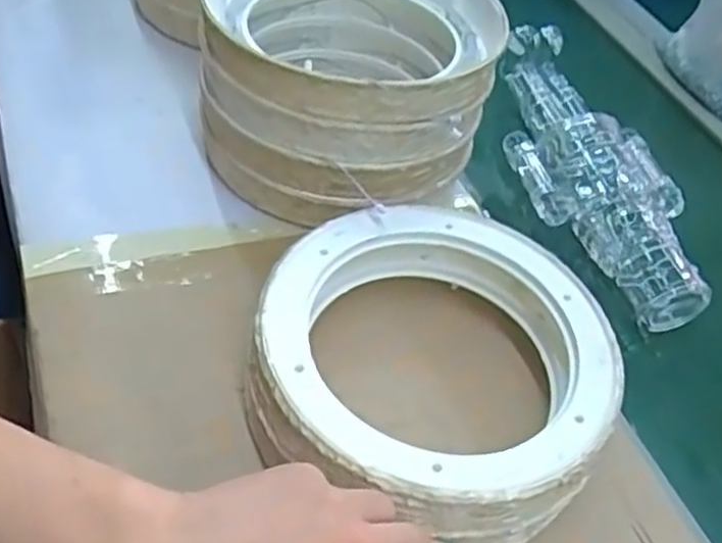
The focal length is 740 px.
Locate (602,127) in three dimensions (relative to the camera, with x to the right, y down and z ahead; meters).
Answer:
(0.198, -0.118, 0.609)

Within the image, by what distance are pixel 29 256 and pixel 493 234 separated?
30.6 centimetres

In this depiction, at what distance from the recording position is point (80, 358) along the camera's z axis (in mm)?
459

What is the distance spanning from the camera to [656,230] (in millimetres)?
547

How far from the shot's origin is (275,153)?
0.512m

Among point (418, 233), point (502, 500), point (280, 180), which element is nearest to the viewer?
point (502, 500)

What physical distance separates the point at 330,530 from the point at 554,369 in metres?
0.224

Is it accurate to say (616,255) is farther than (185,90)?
No

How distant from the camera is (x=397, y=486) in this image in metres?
0.348

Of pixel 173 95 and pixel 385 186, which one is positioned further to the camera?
pixel 173 95

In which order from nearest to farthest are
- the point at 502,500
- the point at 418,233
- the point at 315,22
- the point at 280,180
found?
the point at 502,500
the point at 418,233
the point at 280,180
the point at 315,22

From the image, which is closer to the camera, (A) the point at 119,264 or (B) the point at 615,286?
(A) the point at 119,264

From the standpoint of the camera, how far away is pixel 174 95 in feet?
2.162

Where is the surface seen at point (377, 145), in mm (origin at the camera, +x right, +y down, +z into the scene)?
(11, -84, 494)

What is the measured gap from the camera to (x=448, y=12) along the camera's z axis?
595 mm

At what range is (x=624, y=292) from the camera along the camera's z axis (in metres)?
0.564

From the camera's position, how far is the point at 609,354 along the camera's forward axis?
0.426 m

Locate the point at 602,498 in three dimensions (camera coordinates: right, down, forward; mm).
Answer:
(146, 137, 441)

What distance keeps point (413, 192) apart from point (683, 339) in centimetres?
40.8

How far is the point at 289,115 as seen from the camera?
48.2 cm

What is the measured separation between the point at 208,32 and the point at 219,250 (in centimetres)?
14.8

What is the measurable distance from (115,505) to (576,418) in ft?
0.785

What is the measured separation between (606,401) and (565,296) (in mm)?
79
